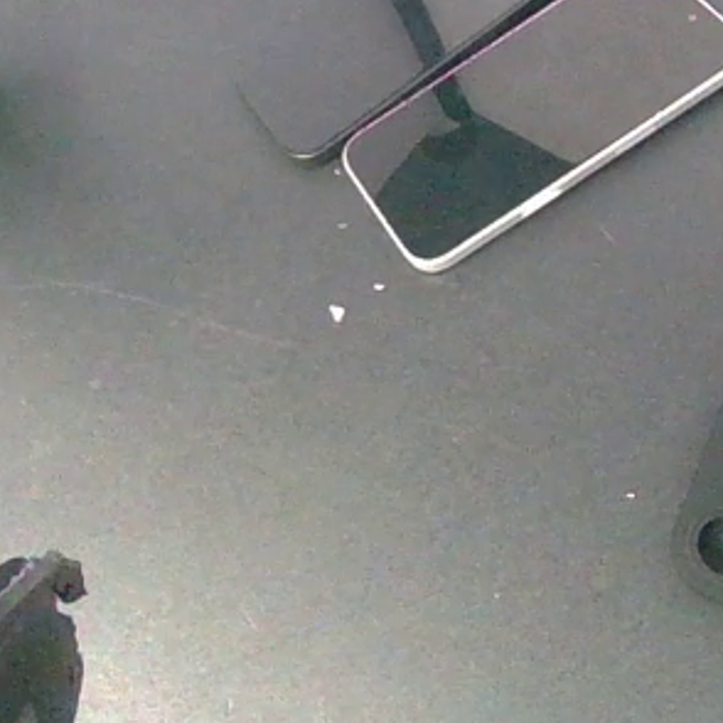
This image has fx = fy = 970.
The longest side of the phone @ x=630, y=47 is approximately 0.148 metres.
